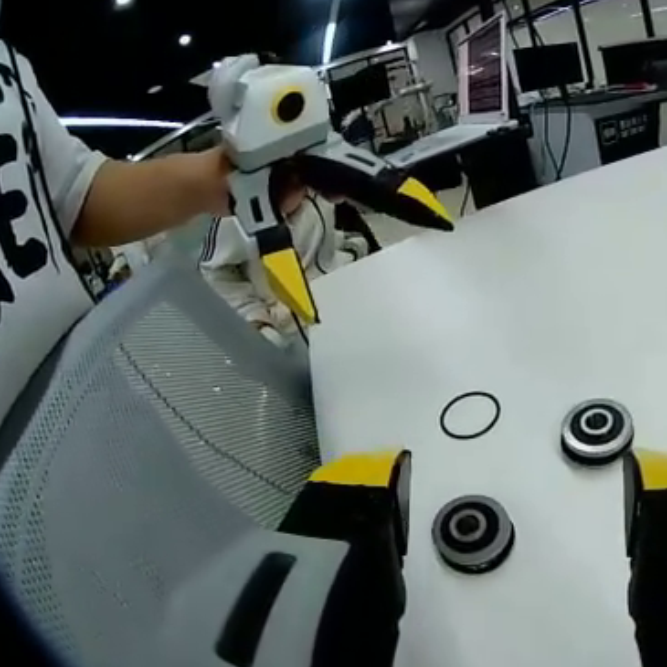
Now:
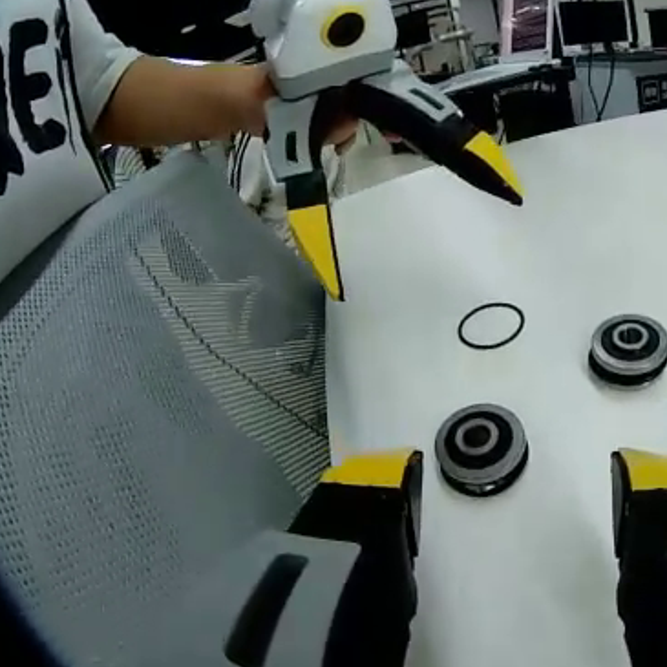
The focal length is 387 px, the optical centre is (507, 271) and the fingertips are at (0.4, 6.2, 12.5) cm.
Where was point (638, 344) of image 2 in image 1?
[604, 428]
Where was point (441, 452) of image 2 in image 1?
[437, 538]
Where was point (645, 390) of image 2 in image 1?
[615, 466]
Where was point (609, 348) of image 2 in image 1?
[578, 434]
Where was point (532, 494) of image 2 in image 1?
[521, 571]
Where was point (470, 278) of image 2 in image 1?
[446, 364]
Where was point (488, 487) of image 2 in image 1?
[482, 566]
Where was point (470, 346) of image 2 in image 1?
[452, 436]
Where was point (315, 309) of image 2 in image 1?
[303, 401]
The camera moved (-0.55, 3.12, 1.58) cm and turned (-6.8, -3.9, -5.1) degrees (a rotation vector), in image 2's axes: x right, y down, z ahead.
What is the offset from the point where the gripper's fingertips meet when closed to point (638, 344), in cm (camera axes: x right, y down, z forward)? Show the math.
Match in image 1: (604, 428)
Lens distortion: too large to triangulate
Depth by eye ≈ 18.6 cm
Right of the camera ≈ 6.7 cm
Down from the camera ≈ 3.7 cm
Offset = (right, down, depth) - fingertips = (6.7, 3.7, 18.6) - (0.4, 6.2, 12.5) = (6.3, -2.5, 6.1) cm
Between the fingers? no
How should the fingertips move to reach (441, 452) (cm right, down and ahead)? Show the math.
Match in image 1: (437, 538)
Lens distortion: too large to triangulate
Depth by eye ≈ 15.8 cm
Right of the camera ≈ -2.9 cm
Down from the camera ≈ 8.1 cm
Offset = (right, down, depth) - fingertips = (-2.9, 8.1, 15.8) - (0.4, 6.2, 12.5) = (-3.3, 1.9, 3.3) cm
Between the fingers? no
